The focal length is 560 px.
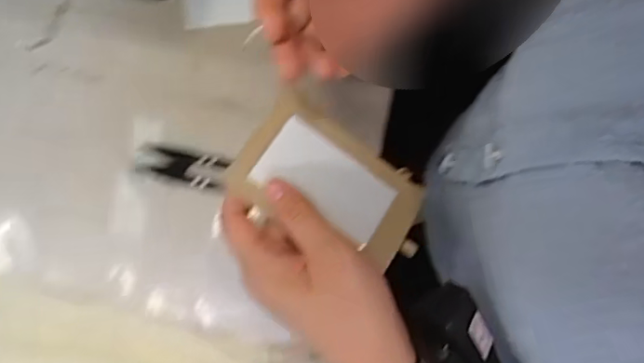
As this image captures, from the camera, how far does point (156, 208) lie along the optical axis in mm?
398

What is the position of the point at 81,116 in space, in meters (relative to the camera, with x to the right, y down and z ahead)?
(-0.178, -0.048, 0.415)

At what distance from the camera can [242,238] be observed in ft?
0.998

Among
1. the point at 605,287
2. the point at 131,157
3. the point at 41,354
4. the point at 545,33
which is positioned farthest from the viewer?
the point at 131,157

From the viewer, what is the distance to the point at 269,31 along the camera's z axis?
0.287 meters

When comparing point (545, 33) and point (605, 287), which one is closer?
point (605, 287)

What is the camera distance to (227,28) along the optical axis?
0.440 metres

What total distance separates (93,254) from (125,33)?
16.7 cm

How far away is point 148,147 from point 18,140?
0.096 meters

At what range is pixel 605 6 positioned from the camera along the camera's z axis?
0.292 meters

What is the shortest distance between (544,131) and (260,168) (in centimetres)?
15.8

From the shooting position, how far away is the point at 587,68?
28.9 cm

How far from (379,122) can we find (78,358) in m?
0.275

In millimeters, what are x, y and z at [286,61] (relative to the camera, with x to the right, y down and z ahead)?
(-19, -63, 294)

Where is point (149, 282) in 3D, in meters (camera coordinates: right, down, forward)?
(-0.120, 0.070, 0.391)

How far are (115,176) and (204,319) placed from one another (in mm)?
121

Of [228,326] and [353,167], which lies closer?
[353,167]

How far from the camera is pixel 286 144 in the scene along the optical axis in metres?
0.330

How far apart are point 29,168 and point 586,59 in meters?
0.373

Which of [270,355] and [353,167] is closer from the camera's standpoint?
[353,167]

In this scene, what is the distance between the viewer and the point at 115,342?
37.9cm

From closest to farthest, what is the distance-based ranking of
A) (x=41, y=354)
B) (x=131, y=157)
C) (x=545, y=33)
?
(x=545, y=33)
(x=41, y=354)
(x=131, y=157)

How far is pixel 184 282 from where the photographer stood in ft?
1.288
